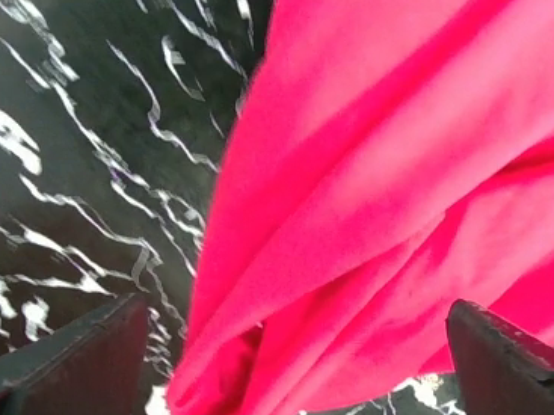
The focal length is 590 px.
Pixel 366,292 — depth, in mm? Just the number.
231
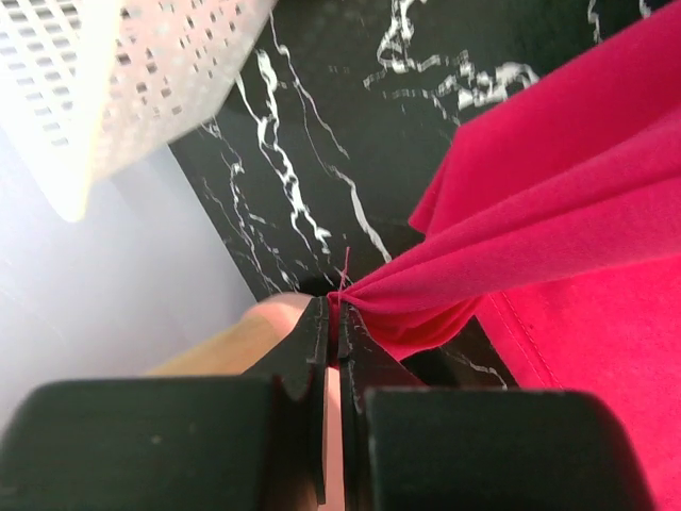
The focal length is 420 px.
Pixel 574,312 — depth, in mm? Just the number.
159
